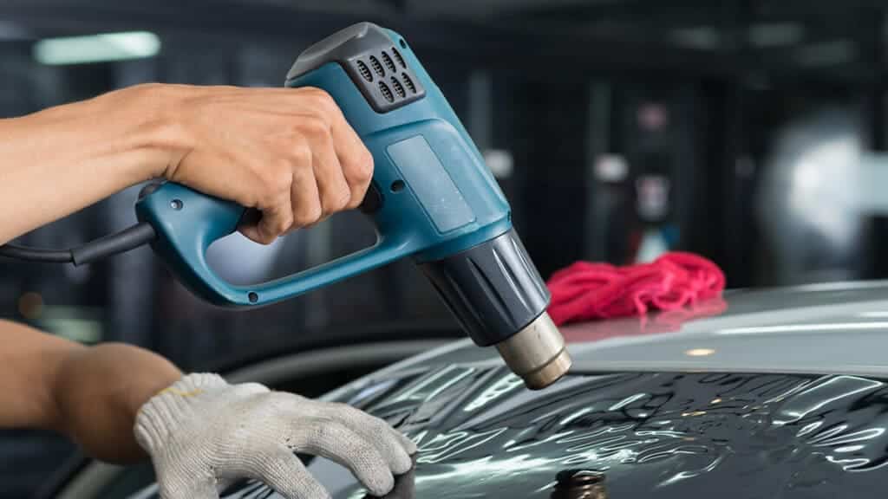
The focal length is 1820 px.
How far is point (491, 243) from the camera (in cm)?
101.6
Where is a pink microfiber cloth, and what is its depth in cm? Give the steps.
Pixel: (631, 288)
Edges: (551, 300), (724, 275)
Span in pixels = sqrt((724 - 551)**2 + (300 - 275)**2) = 175 px
Physical span ~ 11.7 cm
Depth = focal length * physical span / span in pixels = 1820 * 11.7 / 175 = 121.7 cm
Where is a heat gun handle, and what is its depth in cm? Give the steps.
Pixel: (221, 220)
Edges: (139, 217), (408, 252)
Span in pixels = sqrt((408 - 139)**2 + (252 - 217)**2) = 271 px
Physical span ~ 14.1 cm
Depth = focal length * physical span / span in pixels = 1820 * 14.1 / 271 = 94.7 cm
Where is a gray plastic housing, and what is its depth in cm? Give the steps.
Pixel: (365, 65)
Edges: (311, 45), (423, 90)
Span in pixels = sqrt((423 - 311)**2 + (90 - 45)**2) = 121 px
Physical span ~ 6.6 cm
Depth = focal length * physical span / span in pixels = 1820 * 6.6 / 121 = 99.3 cm
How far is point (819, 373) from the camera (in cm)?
96.7
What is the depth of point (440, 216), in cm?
100.2
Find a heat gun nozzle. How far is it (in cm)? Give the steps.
Pixel: (537, 353)
Edges: (526, 326), (548, 385)
Span in pixels = sqrt((548 - 526)**2 + (385 - 326)**2) = 63 px
Physical span ~ 3.5 cm
Depth = focal length * physical span / span in pixels = 1820 * 3.5 / 63 = 101.1 cm
